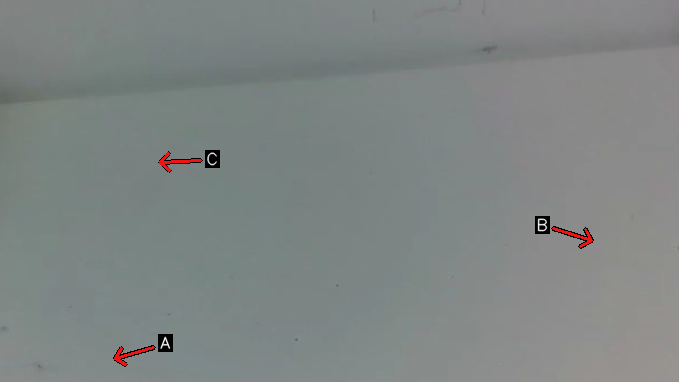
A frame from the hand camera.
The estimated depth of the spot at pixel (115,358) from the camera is 382 mm.
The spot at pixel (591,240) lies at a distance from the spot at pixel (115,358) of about 210 mm.
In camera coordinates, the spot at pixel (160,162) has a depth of 516 mm.
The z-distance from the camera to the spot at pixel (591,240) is 454 mm.
